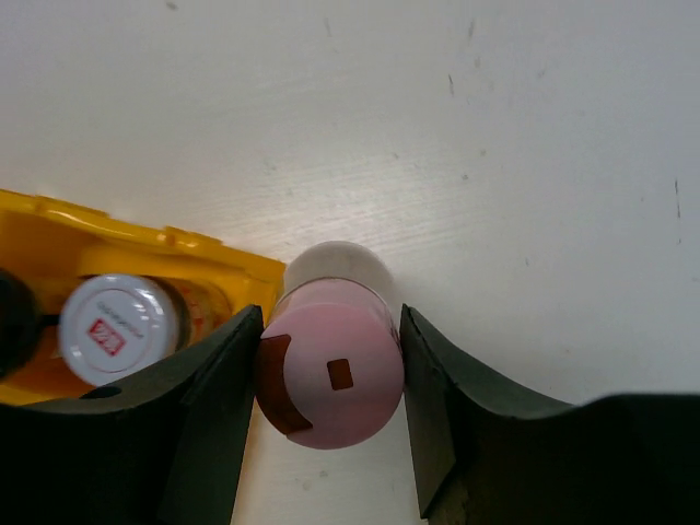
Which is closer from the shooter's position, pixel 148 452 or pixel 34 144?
pixel 148 452

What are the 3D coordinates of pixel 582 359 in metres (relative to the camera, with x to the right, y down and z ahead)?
(0.159, 0.062, 0.290)

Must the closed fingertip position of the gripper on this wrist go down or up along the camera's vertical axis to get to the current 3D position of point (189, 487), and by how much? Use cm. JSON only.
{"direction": "down", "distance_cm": 2.7}

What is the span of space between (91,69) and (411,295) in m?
0.312

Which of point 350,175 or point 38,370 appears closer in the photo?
point 38,370

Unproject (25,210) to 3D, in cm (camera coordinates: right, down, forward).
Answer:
(-19.7, -3.6, 25.7)

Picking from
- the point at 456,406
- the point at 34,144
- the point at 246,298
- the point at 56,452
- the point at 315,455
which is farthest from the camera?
the point at 34,144

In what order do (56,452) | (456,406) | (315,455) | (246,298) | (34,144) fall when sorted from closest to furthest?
(56,452), (456,406), (246,298), (315,455), (34,144)

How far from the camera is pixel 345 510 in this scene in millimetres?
303

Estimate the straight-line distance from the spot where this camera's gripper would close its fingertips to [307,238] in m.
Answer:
0.174

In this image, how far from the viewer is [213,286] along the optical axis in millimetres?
316

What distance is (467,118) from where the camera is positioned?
0.308m

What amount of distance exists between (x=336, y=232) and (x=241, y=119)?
0.115 meters

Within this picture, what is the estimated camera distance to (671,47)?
295 mm

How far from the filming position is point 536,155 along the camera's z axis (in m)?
0.301

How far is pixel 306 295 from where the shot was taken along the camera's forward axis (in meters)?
0.127

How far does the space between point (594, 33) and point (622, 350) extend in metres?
0.223

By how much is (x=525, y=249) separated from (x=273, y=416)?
233mm

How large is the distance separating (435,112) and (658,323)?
8.32 inches

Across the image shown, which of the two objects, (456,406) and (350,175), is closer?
(456,406)

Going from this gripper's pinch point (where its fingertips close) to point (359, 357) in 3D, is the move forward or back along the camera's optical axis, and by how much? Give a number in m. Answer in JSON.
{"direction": "back", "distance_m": 0.028}

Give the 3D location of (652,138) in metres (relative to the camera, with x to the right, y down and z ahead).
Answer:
(0.209, -0.090, 0.293)

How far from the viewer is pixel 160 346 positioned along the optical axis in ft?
0.733

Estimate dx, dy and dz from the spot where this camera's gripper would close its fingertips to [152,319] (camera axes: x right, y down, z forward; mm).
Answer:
(-98, 10, 75)

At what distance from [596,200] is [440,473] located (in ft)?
0.894

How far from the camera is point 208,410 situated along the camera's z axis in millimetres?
94

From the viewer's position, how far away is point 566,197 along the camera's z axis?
297 mm
